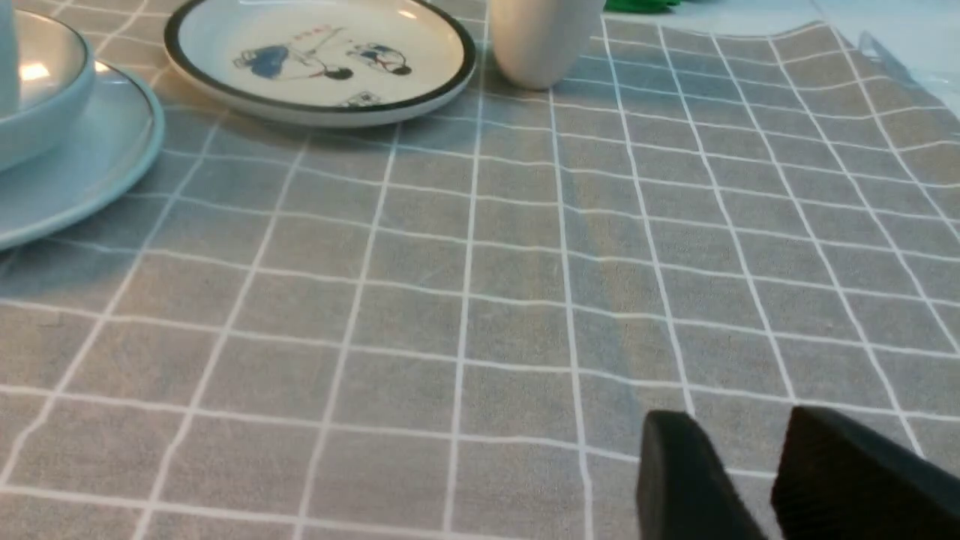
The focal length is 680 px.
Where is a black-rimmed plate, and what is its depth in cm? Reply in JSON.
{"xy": [315, 62], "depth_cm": 44.1}
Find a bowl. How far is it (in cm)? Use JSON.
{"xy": [55, 47], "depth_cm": 33.1}
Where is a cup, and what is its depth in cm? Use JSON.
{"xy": [11, 81], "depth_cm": 29.7}
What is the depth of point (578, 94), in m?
0.47
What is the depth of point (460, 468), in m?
0.25
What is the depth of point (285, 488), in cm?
23.3
